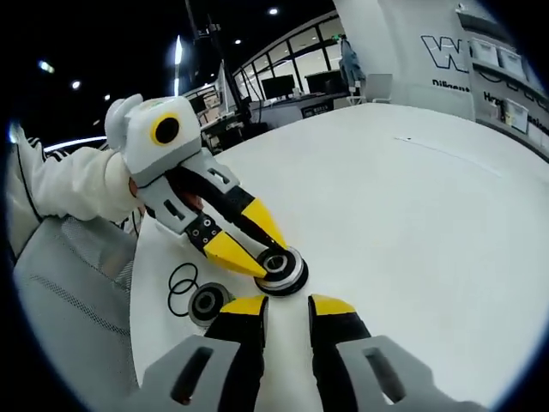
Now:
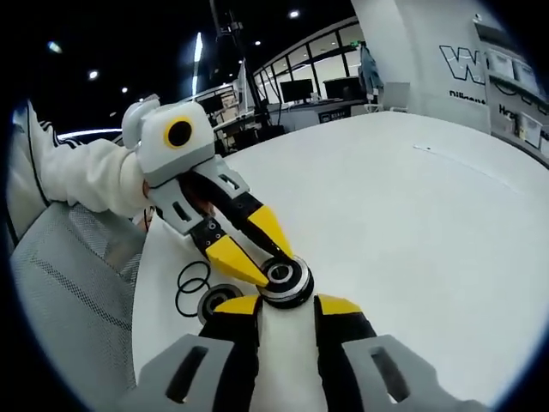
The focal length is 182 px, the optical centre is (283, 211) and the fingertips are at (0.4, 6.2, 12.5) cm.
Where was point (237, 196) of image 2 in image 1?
[228, 190]
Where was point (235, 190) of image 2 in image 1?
[226, 185]
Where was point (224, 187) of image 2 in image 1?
[214, 182]
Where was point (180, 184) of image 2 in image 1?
[169, 181]
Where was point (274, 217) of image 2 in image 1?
[266, 210]
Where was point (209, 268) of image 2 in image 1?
[197, 268]
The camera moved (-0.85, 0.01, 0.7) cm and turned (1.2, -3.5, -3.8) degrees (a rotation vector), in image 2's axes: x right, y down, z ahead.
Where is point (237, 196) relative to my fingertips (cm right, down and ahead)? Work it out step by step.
Match in image 1: (228, 190)
Lens distortion: small
With the camera's turn undone = (228, 190) rotated by (-1.2, 3.5, 3.8) degrees = (241, 191)
Shift in y = 191 − 196 = -5 px, too small to triangulate
Depth by eye ≈ 14.9 cm
Right of the camera ≈ -3.9 cm
Down from the camera ≈ -1.3 cm
Offset = (right, down, depth) − fingertips = (-3.9, -1.3, 14.9) − (0.4, 6.2, 12.5) = (-4.3, -7.5, 2.4) cm
Is that point where the fingertips would close? no
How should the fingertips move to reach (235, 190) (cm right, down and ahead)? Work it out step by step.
Match in image 1: (226, 185)
Lens distortion: small
With the camera's turn undone = (226, 185) rotated by (-1.2, 3.5, 3.8) degrees = (240, 186)
Shift in x = 240 − 235 = 5 px, too small to triangulate
Depth by eye ≈ 15.0 cm
Right of the camera = (x − centre x) × depth ÷ focal length = (235 − 283) × 15.0 ÷ 182 = -4.0 cm
Down from the camera = (y − centre y) × depth ÷ focal length = (190 − 211) × 15.0 ÷ 182 = -1.7 cm
Offset = (right, down, depth) − fingertips = (-4.0, -1.7, 15.0) − (0.4, 6.2, 12.5) = (-4.4, -7.9, 2.5) cm
Is that point where the fingertips would close? no
